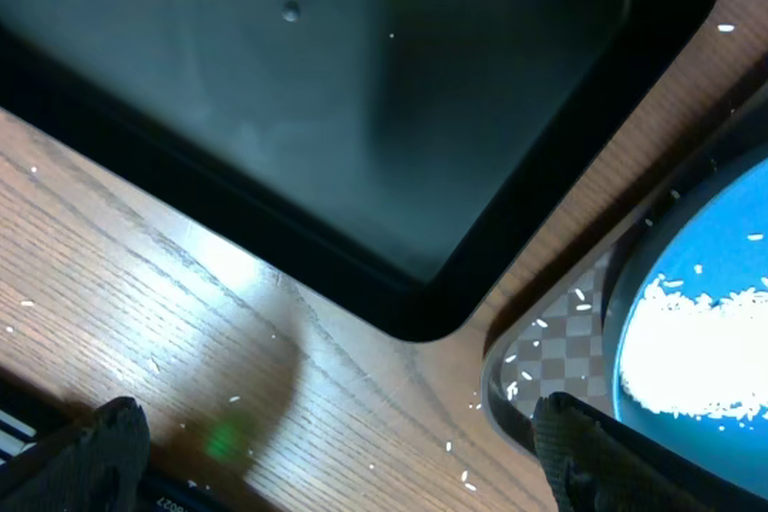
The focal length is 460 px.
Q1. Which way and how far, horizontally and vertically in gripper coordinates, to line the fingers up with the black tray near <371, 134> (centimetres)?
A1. Right: 1.7 centimetres / up: 2.9 centimetres.

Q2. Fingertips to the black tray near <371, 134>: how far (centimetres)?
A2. Roughly 15.2 centimetres.

